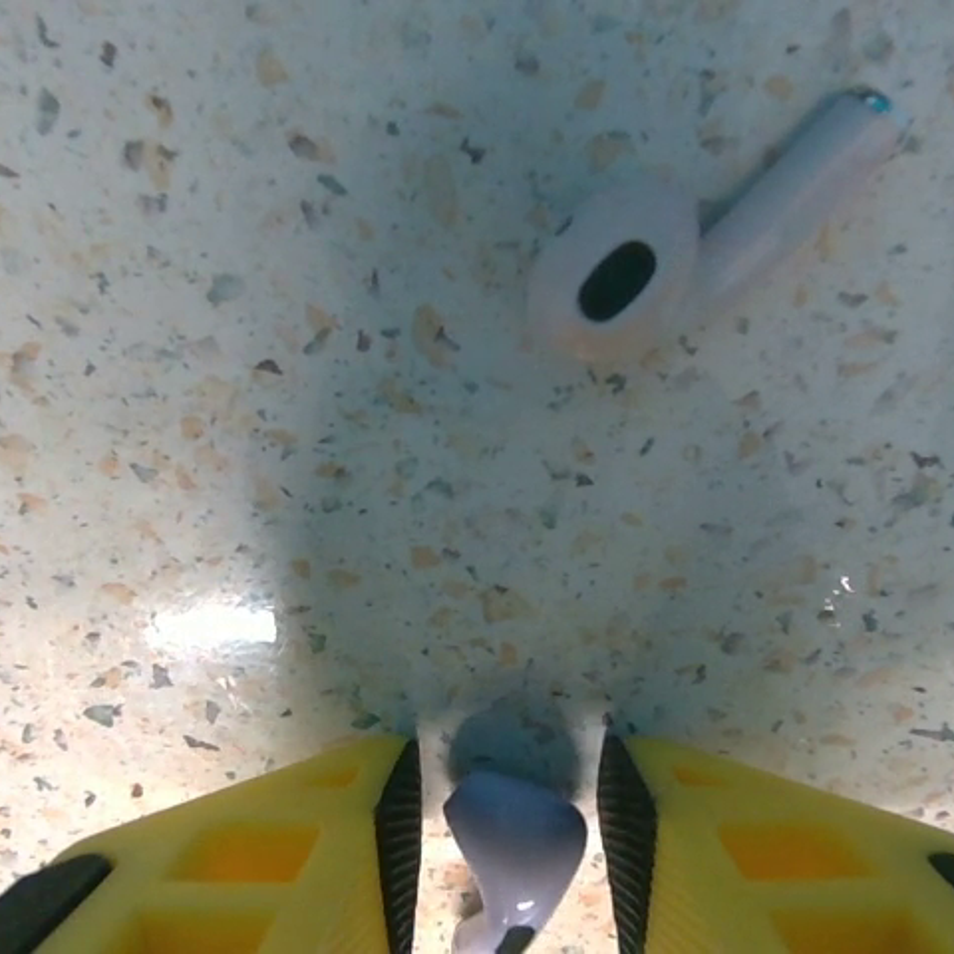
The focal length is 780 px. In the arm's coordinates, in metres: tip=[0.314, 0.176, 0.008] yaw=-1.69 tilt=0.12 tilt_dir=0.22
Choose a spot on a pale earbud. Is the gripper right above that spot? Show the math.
Pale earbud: pixel (509, 841)
Where the gripper would land: (513, 774)
Error right in the image ≈ 0.000 m
Error up in the image ≈ -0.003 m
Image right, in the arm's axes = (cos(yaw), sin(yaw)) = (cos(-1.69), sin(-1.69)) = (-0.119, -0.993)
Image up, in the arm's axes = (-sin(yaw), cos(yaw)) = (0.993, -0.119)
Move = error right × image right + error up × image up = 0.000 × (-0.119, -0.993) + (-0.003) × (0.993, -0.119) = (-0.003, 0.000) m
Goal = tip + move = (0.314, 0.176) + (-0.003, 0.000) = (0.311, 0.176) m
Length of the move = √((-0.003)² + 0.000²) = 0.003 m
Lined up (within 0.02 m)? 0.003 < 0.02, so yes
